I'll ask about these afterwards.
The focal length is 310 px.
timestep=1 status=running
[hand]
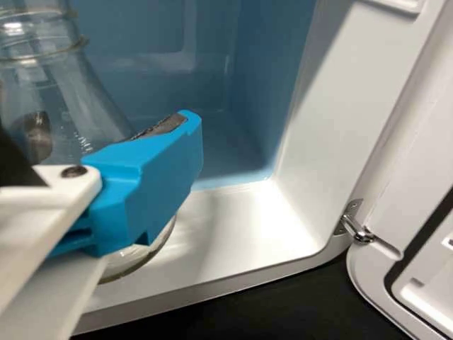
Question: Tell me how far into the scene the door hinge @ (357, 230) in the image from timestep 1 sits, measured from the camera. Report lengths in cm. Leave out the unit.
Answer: 19.9

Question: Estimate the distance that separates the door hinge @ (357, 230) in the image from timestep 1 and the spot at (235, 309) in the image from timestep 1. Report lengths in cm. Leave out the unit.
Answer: 10.0

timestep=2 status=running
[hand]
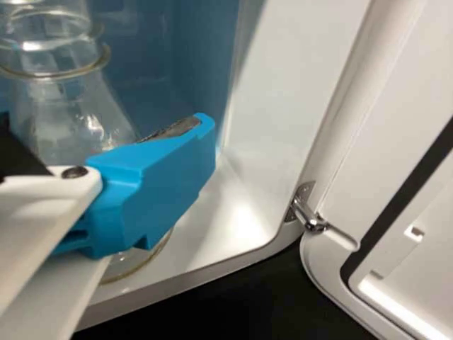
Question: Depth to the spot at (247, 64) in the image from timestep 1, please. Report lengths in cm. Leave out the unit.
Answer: 28.1

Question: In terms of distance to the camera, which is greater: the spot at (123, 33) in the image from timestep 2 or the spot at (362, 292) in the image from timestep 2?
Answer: spot at (123, 33) in the image from timestep 2

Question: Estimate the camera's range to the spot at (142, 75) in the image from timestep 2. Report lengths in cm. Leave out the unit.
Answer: 29.0

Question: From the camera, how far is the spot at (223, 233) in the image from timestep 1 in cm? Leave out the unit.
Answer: 22.8

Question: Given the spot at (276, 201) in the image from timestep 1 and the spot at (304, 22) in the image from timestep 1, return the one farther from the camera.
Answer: spot at (276, 201) in the image from timestep 1

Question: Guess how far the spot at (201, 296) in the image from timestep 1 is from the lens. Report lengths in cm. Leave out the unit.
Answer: 21.0

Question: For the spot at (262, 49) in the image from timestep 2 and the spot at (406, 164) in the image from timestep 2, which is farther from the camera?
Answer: spot at (262, 49) in the image from timestep 2

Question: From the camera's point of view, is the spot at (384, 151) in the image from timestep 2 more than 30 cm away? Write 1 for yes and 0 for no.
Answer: 0

